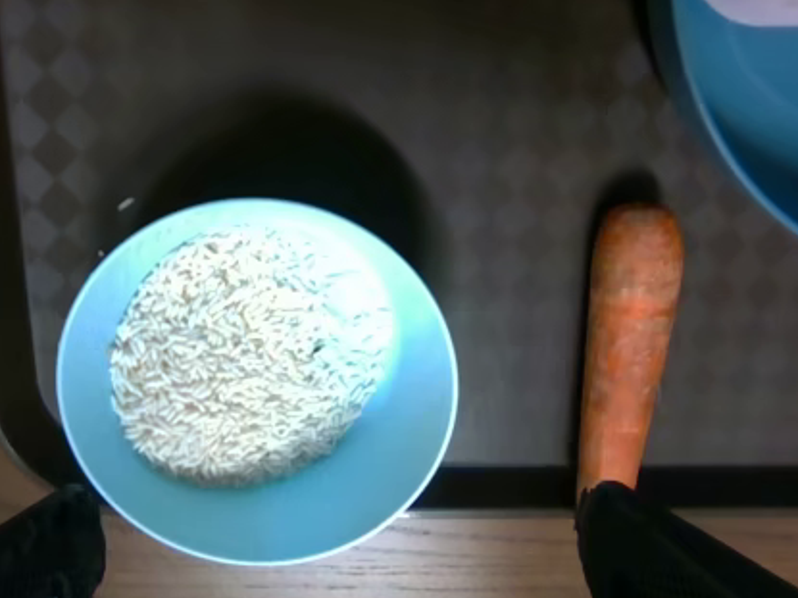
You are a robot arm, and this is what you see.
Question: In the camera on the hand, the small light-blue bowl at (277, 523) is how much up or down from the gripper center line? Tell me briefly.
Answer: That's 91 millimetres down, gripper frame.

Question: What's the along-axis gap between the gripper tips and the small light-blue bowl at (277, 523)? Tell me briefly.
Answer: Something like 86 millimetres.

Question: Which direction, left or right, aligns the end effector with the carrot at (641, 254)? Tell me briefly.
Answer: The answer is right.

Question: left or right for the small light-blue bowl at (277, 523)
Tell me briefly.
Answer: Going by the photo, left.

